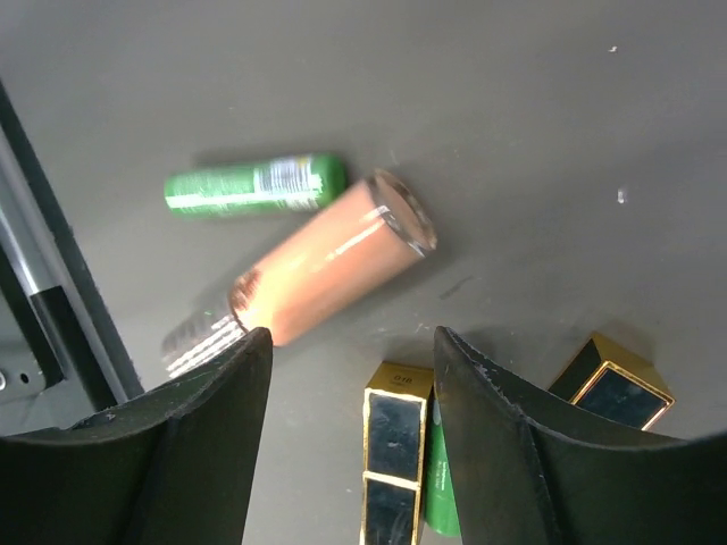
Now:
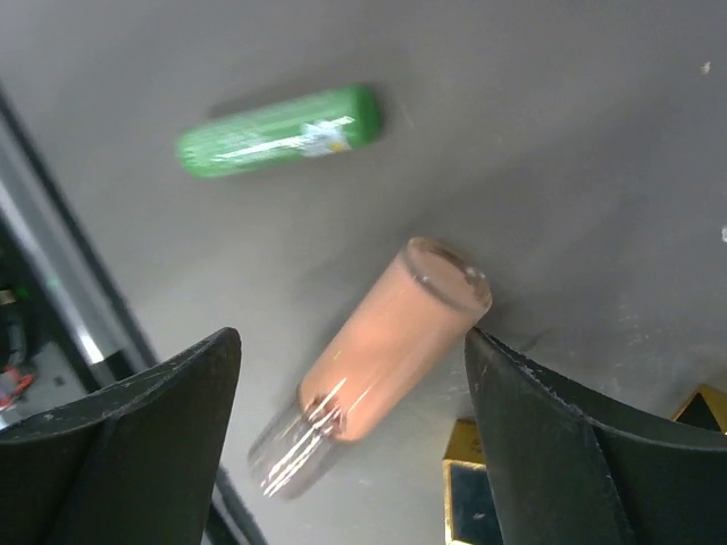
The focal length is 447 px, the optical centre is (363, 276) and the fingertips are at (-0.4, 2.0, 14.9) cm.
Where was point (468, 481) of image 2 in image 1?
[385, 410]
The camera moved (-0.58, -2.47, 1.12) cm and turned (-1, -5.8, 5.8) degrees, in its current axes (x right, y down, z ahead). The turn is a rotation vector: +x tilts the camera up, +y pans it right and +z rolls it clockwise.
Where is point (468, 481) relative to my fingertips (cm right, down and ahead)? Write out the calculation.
In image 1: (385, 410)
Lens distortion: small
With the camera's turn undone = (385, 410) rotated by (1, 5.8, -5.8) degrees = (444, 398)
Parallax in y = 398 - 481 = -83 px
Pixels from centre = 398 - 276 = 122 px
Depth = (focal length × move down - pixels from centre × move ahead) / parallax = (447 × (-2.47) - 122 × 1.12) / (-83) = (-1104.09 - 136.64) / (-83) = -1240.73 / (-83) = 14.9 cm
Right of the camera = (x - centre x) × depth / focal length = (468 - 363) × 14.9 / 447 = 3.5 cm
Down from the camera = (y - centre y) × depth / focal length = (481 - 276) × 14.9 / 447 = 6.8 cm
Offset = (right, down, depth) - fingertips = (3.5, 6.8, 14.9) - (-0.4, 2.0, 14.9) = (3.9, 4.8, 0.0) cm
If I closed now, would that point be between the fingertips? no
